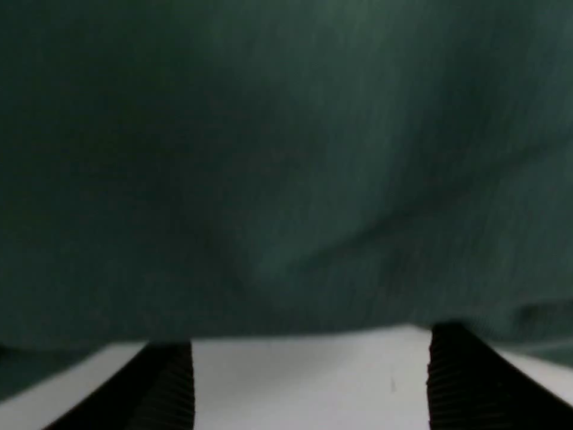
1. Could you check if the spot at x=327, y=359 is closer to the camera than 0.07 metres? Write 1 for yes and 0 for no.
0
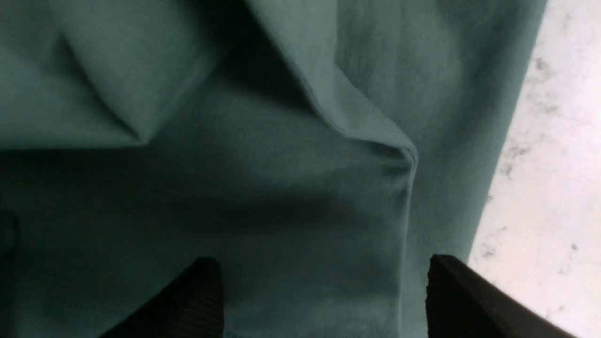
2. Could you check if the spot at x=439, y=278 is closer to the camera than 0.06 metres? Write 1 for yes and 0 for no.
0
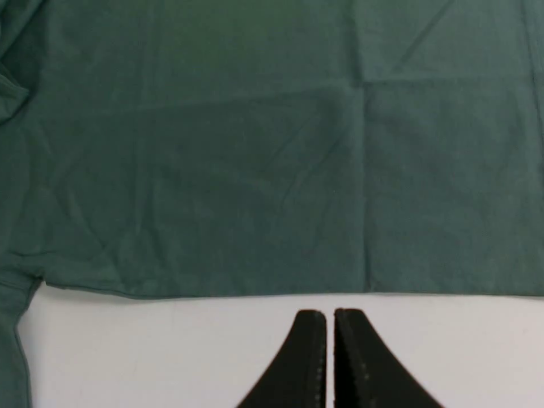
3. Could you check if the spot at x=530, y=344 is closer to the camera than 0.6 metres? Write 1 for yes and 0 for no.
1
